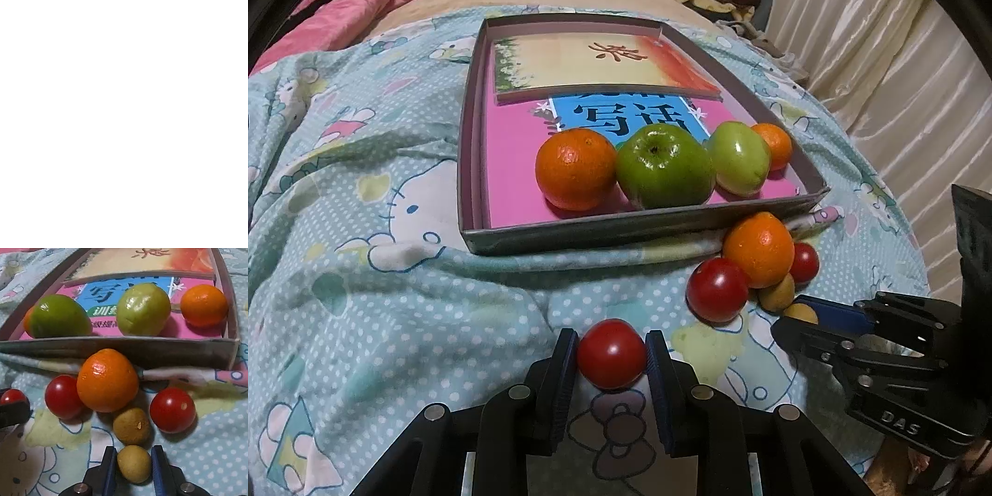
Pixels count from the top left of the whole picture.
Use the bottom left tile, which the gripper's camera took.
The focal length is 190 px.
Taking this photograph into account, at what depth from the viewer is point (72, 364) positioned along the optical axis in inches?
5.72

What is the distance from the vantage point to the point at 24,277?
13.46 inches

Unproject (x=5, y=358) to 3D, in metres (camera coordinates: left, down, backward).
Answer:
(0.124, -0.019, -0.170)

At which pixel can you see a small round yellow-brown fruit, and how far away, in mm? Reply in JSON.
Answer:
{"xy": [134, 464], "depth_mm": 96}

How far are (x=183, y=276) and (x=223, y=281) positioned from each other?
5.9cm

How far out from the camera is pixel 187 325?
0.488ft

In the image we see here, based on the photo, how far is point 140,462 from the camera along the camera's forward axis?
0.317 feet

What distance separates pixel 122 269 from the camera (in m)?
0.22

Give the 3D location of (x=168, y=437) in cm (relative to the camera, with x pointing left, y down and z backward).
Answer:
(-2.8, 4.0, -11.0)

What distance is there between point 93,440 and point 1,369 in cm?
13.1

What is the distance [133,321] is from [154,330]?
0.057ft

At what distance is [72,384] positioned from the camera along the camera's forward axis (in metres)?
0.13

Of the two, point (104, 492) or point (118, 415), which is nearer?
point (104, 492)

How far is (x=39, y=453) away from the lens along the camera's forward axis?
0.405ft

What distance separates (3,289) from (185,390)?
45.9 centimetres

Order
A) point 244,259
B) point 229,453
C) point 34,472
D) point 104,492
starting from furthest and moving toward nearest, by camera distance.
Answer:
point 244,259
point 34,472
point 229,453
point 104,492

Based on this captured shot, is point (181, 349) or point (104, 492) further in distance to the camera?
point (181, 349)

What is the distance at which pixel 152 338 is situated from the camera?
0.354ft
